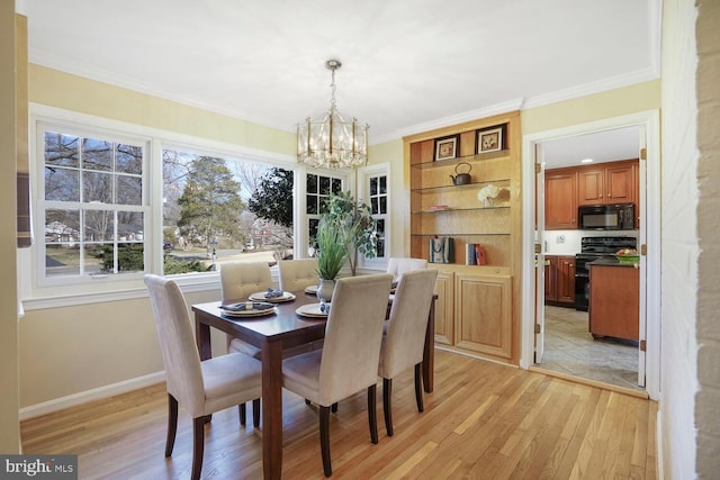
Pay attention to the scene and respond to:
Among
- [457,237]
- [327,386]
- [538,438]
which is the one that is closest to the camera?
[327,386]

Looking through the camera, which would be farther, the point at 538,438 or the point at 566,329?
the point at 566,329

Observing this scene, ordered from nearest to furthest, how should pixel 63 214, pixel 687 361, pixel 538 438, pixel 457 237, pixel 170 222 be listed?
pixel 687 361 < pixel 538 438 < pixel 63 214 < pixel 170 222 < pixel 457 237

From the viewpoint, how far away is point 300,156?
2.57 metres

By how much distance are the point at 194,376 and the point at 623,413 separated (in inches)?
113

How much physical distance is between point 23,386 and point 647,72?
512cm

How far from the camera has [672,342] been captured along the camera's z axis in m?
1.16

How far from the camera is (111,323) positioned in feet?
8.86

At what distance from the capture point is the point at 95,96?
264 centimetres

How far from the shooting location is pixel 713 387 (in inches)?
22.0

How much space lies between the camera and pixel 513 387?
2838 mm

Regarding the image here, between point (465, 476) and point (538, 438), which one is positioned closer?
point (465, 476)

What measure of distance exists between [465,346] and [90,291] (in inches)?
137

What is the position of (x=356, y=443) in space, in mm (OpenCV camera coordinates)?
(-24, 1243, 2055)

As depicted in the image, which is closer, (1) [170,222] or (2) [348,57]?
(2) [348,57]

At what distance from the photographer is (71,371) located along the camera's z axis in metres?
2.51

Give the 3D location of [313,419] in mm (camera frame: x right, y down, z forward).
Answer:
(-324, 1249, 2336)

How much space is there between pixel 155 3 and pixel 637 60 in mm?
3253

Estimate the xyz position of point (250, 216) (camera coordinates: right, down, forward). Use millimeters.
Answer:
(-1235, -266, 3791)

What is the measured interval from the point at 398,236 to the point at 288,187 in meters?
1.52

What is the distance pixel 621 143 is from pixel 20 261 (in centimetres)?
629

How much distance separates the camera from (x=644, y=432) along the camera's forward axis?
2.16 meters

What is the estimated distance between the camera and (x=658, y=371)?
2574 mm
